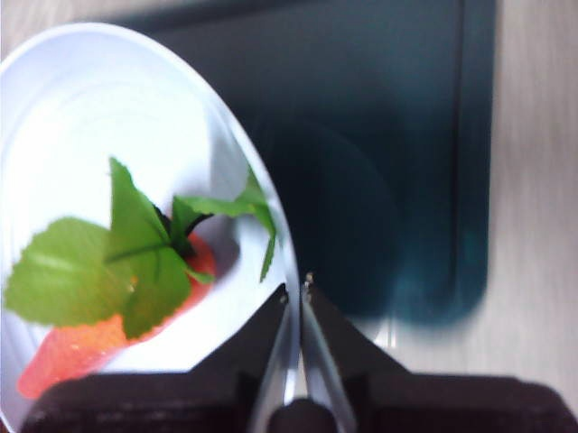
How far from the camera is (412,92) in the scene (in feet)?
0.595

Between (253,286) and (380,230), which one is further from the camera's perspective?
(380,230)

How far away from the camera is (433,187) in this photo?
177mm

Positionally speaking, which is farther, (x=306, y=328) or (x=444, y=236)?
(x=444, y=236)

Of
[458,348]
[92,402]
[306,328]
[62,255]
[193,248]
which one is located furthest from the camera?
[458,348]

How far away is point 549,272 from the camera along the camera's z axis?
0.538ft

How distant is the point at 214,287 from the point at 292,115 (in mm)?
94

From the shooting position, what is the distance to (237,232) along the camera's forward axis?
155 millimetres

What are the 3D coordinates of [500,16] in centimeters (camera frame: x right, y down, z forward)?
(8.6, -8.4, 17.2)

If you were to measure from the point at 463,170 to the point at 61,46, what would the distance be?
16.5 centimetres

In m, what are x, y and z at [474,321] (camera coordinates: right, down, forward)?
(0.076, 0.046, 0.175)

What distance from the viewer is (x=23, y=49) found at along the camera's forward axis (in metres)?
0.153

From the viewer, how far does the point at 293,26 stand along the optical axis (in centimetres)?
20.3

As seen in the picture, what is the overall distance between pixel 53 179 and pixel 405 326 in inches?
6.83

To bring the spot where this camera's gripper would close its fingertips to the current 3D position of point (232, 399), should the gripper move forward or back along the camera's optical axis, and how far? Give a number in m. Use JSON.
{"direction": "back", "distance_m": 0.069}

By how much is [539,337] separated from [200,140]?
155 millimetres

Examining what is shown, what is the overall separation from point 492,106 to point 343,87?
6.6cm

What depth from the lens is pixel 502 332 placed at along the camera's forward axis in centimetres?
17.1

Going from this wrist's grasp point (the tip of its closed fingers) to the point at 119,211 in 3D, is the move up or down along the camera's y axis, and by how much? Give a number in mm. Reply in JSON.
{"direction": "up", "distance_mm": 31}

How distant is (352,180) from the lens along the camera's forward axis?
0.192 metres

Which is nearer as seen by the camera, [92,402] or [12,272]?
[92,402]

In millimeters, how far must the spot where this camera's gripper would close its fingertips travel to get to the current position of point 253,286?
32

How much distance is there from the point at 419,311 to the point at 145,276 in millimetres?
115

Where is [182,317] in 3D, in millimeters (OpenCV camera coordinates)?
(-46, 42, 165)

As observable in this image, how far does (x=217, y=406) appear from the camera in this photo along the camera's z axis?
5.3cm

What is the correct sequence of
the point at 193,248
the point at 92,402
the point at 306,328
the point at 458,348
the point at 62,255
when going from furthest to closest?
1. the point at 458,348
2. the point at 193,248
3. the point at 62,255
4. the point at 306,328
5. the point at 92,402

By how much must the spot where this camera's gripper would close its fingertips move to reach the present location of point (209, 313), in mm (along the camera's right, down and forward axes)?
(-35, 9, 38)
